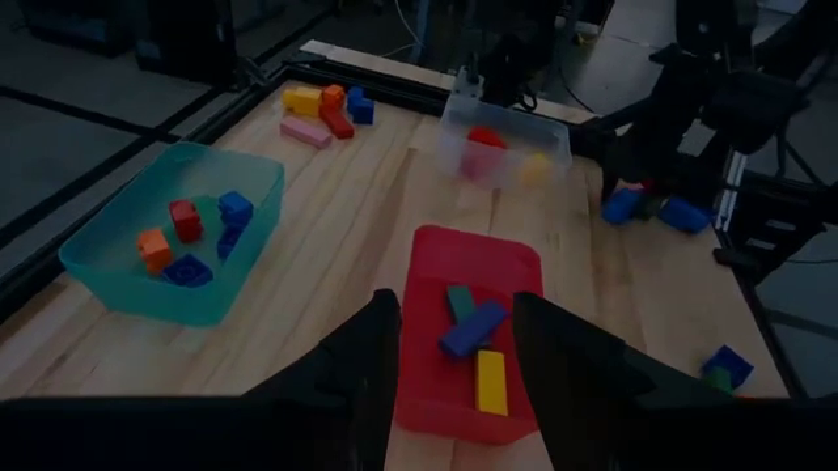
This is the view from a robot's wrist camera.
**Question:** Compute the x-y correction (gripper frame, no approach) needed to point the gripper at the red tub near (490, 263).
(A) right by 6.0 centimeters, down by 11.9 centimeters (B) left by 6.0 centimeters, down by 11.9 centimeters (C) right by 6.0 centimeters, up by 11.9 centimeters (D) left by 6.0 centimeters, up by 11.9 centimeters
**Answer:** (A)

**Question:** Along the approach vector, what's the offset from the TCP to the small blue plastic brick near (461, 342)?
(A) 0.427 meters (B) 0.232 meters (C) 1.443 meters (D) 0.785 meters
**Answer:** (B)

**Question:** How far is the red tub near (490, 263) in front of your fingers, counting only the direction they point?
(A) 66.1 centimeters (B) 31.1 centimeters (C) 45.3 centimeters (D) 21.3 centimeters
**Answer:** (B)

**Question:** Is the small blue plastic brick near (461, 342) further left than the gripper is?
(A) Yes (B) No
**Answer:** (B)

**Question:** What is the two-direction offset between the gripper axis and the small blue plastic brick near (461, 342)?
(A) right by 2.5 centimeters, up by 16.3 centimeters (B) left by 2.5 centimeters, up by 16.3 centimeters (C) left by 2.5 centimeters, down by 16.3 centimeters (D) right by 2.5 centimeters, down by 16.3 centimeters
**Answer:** (D)

